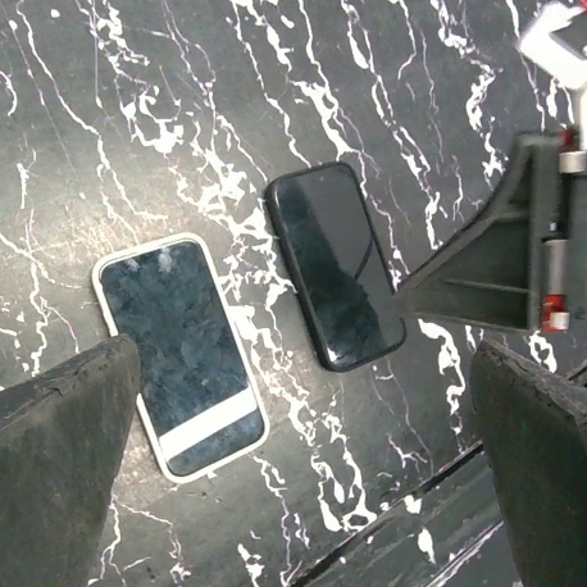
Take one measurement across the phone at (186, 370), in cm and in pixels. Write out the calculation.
True size ~ 15.1 cm
Opposite edges: (142, 244), (220, 466)
Size in the image = sqrt((220 - 142)**2 + (466 - 244)**2) = 235 px
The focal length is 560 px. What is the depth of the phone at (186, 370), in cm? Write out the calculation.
Depth = focal length * true size / size in the image = 560 * 15.1 / 235 = 36.0 cm
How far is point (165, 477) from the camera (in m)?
0.35
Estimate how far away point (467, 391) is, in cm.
47.1
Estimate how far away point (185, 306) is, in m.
0.36
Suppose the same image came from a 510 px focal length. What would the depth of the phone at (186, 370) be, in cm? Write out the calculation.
Depth = focal length * true size / size in the image = 510 * 15.1 / 235 = 32.8 cm
